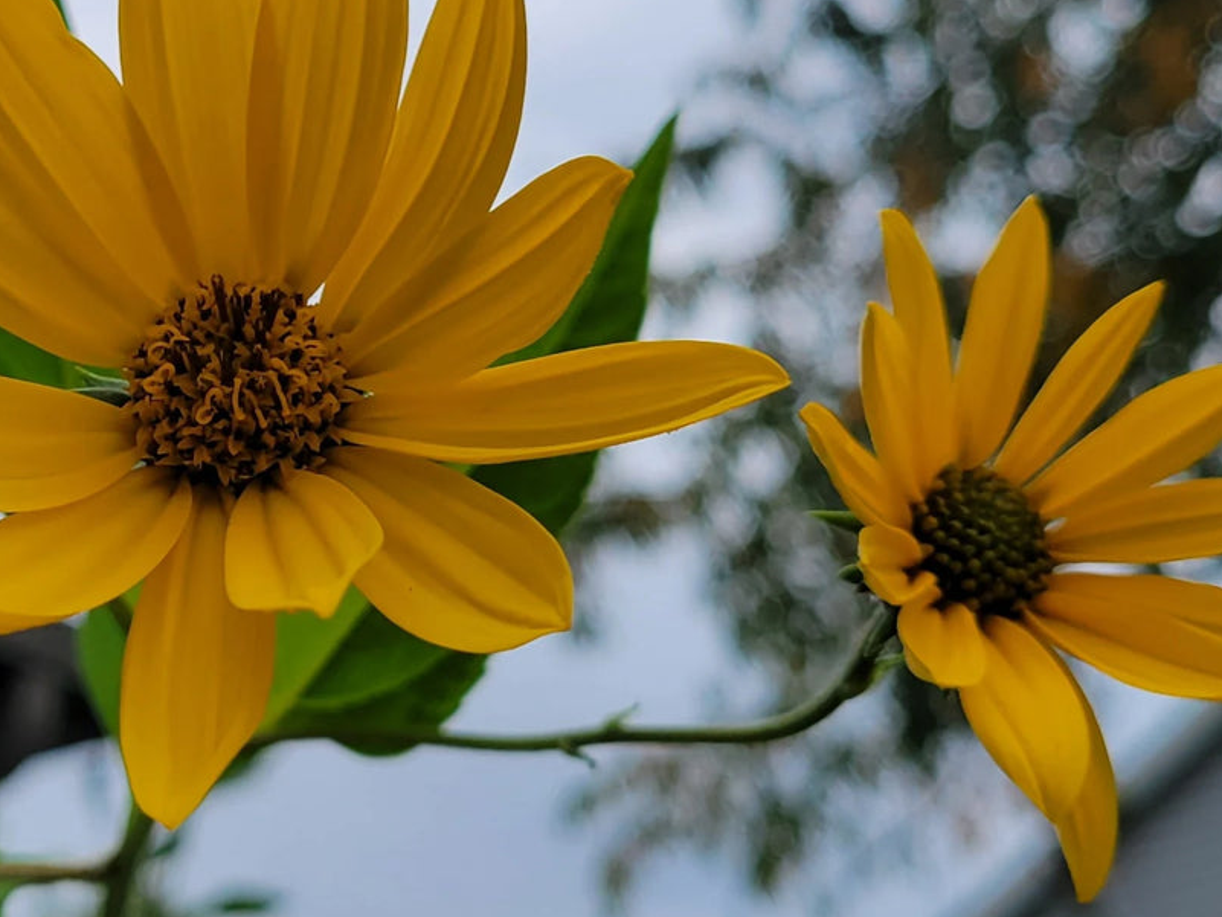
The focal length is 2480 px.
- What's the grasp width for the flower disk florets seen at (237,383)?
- 1.7 cm
